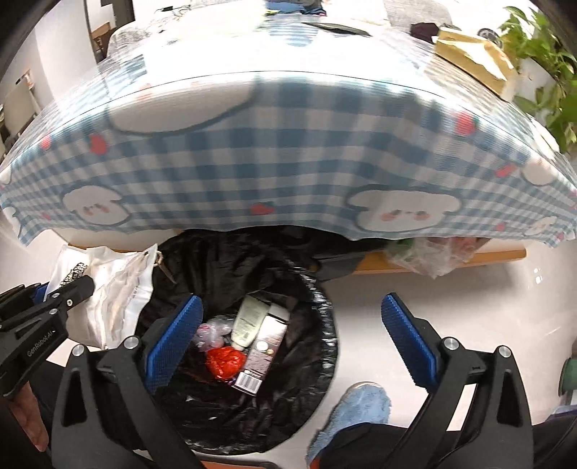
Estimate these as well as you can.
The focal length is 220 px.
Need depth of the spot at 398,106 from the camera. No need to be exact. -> 4 in
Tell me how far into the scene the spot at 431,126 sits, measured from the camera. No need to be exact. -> 4 in
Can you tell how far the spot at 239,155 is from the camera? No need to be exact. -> 5 in
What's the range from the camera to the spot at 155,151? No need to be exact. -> 5 in
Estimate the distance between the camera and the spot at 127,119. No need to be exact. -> 4 in
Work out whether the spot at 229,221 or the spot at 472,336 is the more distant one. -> the spot at 472,336
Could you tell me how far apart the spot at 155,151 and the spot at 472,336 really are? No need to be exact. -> 30 in
